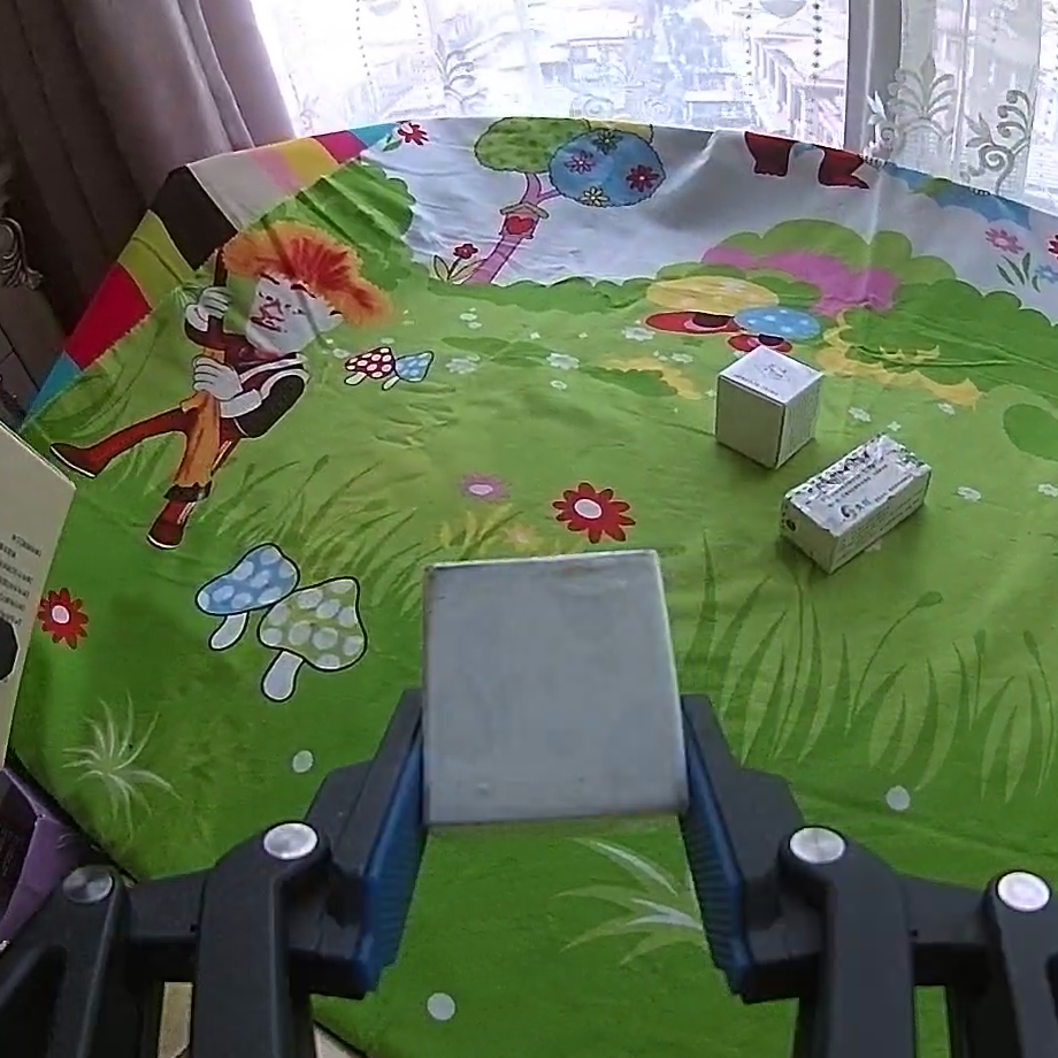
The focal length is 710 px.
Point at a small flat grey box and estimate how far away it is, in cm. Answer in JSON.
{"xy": [552, 689], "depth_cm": 10.4}
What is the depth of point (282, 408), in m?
0.43
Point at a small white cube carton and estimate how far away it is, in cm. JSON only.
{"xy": [767, 408], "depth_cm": 32.1}
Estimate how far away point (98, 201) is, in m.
0.55
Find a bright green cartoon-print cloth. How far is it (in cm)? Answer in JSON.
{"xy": [776, 729], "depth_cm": 25.2}
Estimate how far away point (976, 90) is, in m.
0.41
